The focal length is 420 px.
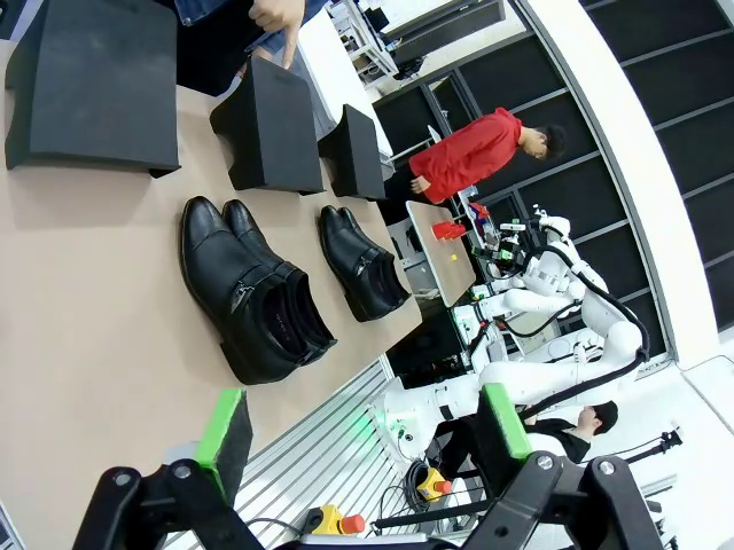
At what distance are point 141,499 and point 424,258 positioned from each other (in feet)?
7.037

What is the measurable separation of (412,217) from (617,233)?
11.658 feet

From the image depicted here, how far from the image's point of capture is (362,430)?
3.339 feet

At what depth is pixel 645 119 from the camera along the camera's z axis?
3684 mm

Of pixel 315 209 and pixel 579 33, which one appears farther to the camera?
pixel 579 33

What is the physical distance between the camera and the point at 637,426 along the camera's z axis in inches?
132.17

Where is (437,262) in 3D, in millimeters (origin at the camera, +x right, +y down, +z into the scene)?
(384, -101, 2219)

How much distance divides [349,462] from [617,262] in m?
4.703

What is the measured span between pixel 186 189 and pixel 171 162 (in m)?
0.105

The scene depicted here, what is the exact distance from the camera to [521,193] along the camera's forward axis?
479.9cm

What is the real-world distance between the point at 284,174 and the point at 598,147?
4771 mm

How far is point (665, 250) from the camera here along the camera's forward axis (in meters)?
3.861

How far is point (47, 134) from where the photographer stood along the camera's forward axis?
0.301 meters

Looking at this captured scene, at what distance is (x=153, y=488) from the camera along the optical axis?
0.091 meters

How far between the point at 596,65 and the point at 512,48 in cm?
112.6

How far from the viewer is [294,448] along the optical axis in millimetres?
775

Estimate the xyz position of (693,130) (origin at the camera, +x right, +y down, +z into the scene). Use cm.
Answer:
(367.9, -170.8, 341.4)

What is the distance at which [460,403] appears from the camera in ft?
3.448

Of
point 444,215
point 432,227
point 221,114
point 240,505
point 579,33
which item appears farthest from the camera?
point 579,33

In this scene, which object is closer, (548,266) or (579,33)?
(548,266)

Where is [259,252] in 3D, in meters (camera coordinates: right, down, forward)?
(-0.150, -0.041, 0.572)

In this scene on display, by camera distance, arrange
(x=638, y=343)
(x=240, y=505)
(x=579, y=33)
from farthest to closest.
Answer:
(x=579, y=33), (x=638, y=343), (x=240, y=505)

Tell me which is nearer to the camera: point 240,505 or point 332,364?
point 240,505
